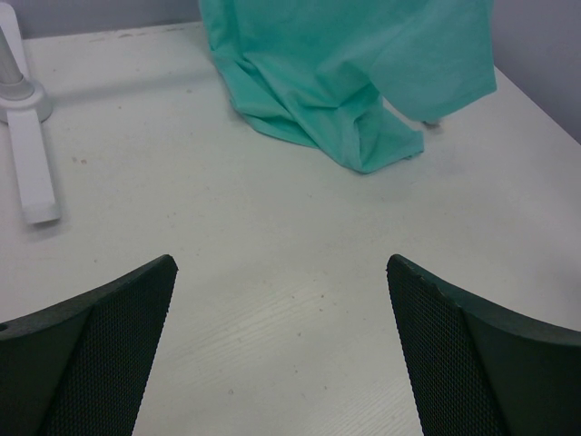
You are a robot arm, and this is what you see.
### Is it more than 40 centimetres from the camera to the spot at pixel x=267, y=360?
No

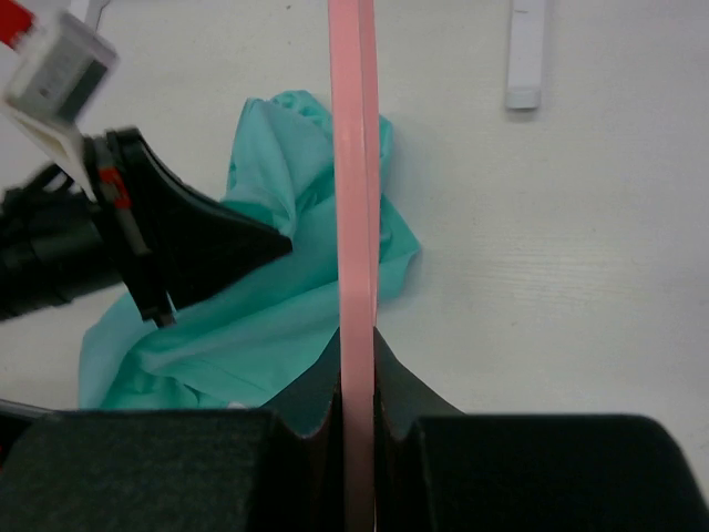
### Is it more than 60 centimetres from the camera to the spot at pixel x=409, y=293?
No

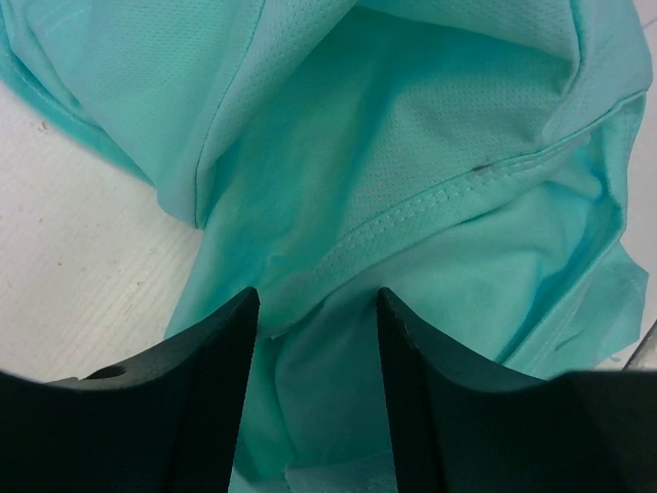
### Is it more than 29 centimetres from the camera to the spot at pixel x=46, y=212?
No

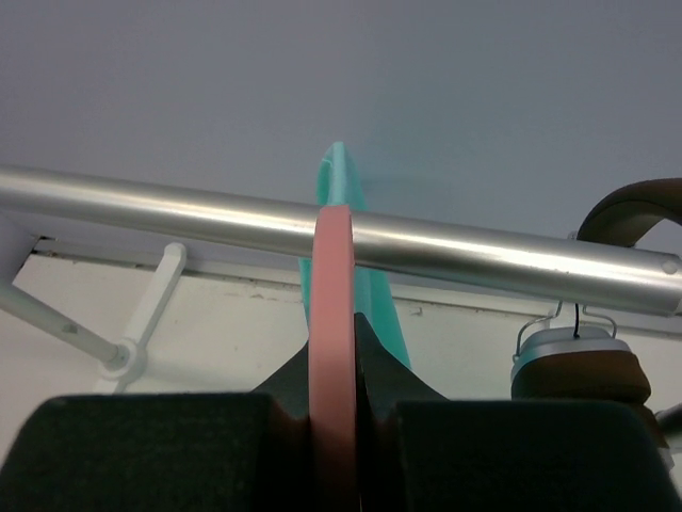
### Is it more than 66 centimetres from the camera to the spot at pixel x=475, y=185?
No

